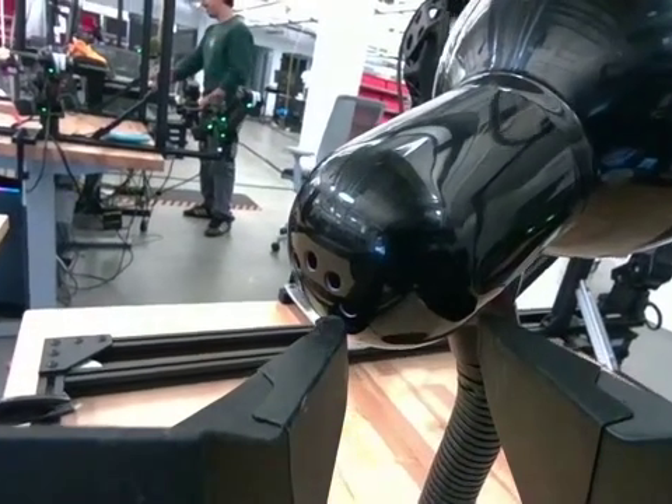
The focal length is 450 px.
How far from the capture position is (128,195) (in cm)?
285.8

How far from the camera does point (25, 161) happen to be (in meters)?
1.52

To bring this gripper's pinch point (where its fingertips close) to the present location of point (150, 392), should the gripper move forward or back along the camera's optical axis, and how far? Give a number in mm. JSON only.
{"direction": "forward", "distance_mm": 353}

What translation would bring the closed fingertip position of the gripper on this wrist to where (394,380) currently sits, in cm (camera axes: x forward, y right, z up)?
(44.1, 5.1, -13.7)

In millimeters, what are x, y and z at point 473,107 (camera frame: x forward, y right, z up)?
(111, 35, 36)

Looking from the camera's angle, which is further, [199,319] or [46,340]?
[199,319]

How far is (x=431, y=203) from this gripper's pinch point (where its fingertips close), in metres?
0.03

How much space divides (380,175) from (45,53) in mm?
1622

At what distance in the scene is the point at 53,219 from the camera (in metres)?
1.69

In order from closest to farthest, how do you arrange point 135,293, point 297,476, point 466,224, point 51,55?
1. point 297,476
2. point 466,224
3. point 51,55
4. point 135,293

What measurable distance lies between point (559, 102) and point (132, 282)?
2.45 m

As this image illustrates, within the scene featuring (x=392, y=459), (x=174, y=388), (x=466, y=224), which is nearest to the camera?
(x=466, y=224)

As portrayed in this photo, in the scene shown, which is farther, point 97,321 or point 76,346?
point 97,321

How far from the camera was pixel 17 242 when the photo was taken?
172.7 centimetres

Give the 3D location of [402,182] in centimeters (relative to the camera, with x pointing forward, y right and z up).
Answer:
(9.7, 1.4, 1.5)

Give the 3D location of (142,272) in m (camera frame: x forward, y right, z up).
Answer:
(2.438, -0.993, -0.105)

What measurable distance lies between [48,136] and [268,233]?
1.88m

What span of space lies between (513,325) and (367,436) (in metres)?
0.39

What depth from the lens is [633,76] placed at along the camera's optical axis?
0.378 feet

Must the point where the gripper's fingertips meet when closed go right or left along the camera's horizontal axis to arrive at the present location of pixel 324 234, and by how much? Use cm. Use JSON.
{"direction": "left", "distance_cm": 2.3}

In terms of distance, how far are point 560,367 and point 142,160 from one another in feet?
5.74

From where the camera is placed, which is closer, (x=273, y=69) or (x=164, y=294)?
(x=164, y=294)

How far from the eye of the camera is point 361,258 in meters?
0.09

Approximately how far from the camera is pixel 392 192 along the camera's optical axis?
0.314 ft

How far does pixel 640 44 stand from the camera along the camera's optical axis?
0.11 meters

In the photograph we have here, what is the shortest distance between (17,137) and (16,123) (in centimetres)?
14.6

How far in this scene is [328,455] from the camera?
80mm
